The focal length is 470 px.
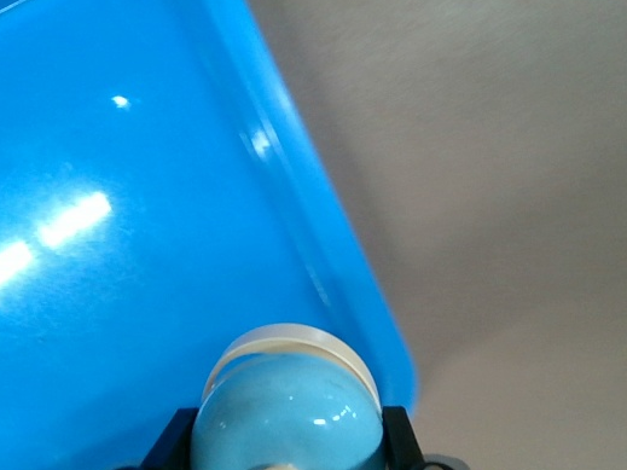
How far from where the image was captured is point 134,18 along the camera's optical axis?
0.201 meters

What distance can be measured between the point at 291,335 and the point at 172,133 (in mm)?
111

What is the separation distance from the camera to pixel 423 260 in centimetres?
22.3

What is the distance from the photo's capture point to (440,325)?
0.229 metres

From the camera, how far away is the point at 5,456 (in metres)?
0.230

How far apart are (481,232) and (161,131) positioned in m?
0.154

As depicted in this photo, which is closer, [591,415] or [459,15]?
[459,15]

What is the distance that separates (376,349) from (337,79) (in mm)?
120

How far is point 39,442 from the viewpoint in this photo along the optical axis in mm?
229

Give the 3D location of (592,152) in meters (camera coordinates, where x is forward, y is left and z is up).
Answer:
(0.217, -0.131, 0.038)

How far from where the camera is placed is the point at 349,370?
139 mm

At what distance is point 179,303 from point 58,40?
4.90 inches

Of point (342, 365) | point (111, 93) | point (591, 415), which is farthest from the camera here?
point (591, 415)

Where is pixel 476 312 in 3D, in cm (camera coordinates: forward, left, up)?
(22.8, -8.1, -3.8)

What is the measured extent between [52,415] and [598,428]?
28.1 cm

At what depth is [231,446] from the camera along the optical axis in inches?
4.71

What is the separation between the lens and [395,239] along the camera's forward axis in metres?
0.221

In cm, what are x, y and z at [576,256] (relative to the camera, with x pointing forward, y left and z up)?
(22.5, -12.9, -1.1)

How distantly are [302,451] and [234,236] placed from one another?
11.7cm

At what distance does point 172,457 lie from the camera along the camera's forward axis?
12.4 centimetres

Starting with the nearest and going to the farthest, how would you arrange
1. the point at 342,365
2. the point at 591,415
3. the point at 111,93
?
1. the point at 342,365
2. the point at 111,93
3. the point at 591,415

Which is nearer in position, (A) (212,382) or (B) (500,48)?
(A) (212,382)
